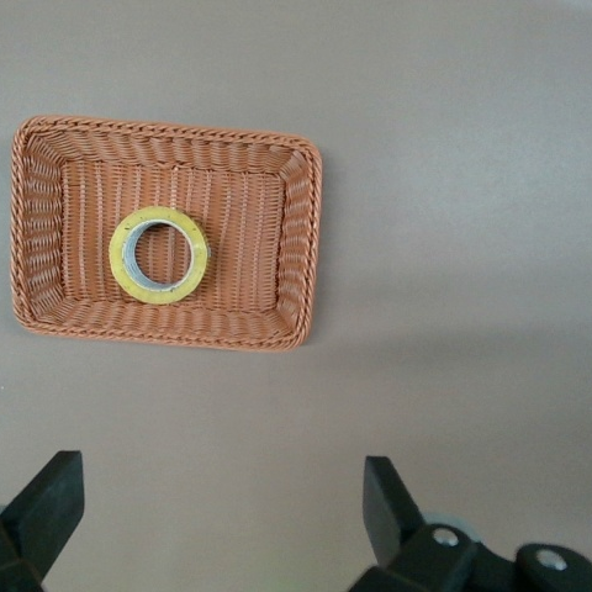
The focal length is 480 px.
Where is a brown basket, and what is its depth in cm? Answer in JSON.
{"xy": [84, 172], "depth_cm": 58.9}
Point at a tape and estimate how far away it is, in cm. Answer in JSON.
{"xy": [147, 290], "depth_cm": 56.9}
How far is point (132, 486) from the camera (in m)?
0.639
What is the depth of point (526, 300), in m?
0.621
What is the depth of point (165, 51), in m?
0.573
